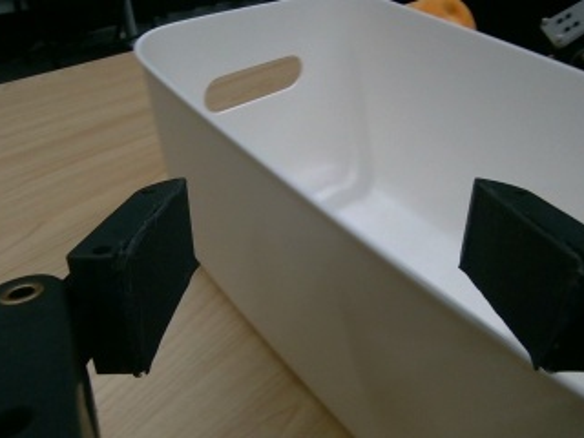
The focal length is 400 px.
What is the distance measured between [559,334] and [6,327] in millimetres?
95

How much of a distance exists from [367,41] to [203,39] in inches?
4.93

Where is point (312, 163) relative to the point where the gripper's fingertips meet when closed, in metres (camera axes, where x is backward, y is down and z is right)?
(-0.214, -0.041, 0.009)

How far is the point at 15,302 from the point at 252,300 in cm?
16.4

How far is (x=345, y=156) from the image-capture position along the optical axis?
0.33 meters

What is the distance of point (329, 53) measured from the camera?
11.90 inches

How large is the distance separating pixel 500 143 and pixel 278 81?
320 millimetres

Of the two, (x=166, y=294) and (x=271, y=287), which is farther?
(x=271, y=287)

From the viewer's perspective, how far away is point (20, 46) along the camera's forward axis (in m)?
1.87

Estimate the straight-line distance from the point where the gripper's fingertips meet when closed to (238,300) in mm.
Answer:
156

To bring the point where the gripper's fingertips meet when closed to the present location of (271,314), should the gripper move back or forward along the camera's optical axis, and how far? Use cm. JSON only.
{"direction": "forward", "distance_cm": 10.6}

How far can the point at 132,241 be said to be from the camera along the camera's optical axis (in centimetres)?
7.6

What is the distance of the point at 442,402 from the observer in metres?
0.12

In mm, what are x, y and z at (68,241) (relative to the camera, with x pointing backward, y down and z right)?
(-297, 17, -165)

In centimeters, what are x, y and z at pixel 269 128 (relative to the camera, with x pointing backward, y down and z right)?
(-30.4, -6.9, -1.7)

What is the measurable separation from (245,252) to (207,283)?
0.293ft

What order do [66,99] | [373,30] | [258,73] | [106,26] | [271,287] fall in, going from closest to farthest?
[271,287], [373,30], [66,99], [258,73], [106,26]

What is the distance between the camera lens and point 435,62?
0.27 m

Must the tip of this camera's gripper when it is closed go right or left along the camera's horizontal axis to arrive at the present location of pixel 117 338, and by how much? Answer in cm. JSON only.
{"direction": "left", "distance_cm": 4.1}

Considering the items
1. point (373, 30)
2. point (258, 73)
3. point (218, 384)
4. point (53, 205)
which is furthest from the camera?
point (258, 73)

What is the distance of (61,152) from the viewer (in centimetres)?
37.0

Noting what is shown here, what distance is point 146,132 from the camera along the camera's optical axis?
402mm

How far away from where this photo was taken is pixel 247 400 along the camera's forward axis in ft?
0.74

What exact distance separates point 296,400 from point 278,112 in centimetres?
20.1

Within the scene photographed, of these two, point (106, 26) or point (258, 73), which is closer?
point (258, 73)

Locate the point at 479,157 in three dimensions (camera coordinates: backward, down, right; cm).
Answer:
(-26.3, -4.1, 12.6)

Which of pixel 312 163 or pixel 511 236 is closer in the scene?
pixel 511 236
